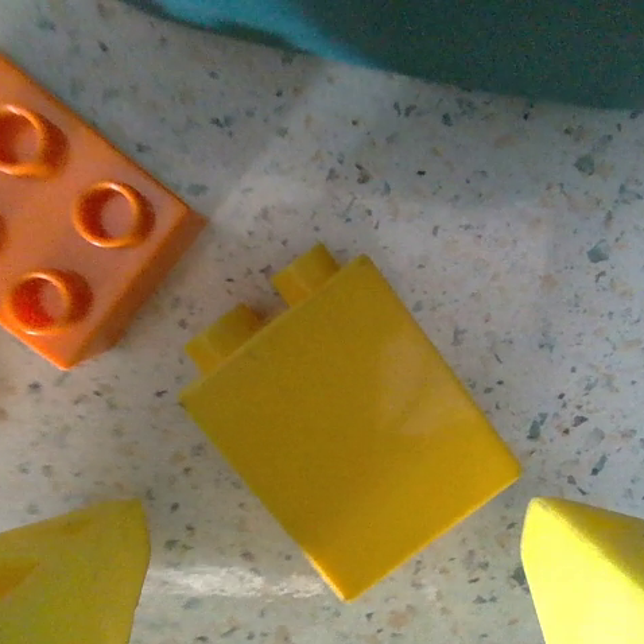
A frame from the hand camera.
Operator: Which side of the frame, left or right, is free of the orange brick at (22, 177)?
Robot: right
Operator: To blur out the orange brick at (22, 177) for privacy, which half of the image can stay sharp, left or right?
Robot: right
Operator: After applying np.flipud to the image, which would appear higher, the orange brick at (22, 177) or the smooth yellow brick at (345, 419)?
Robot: the smooth yellow brick
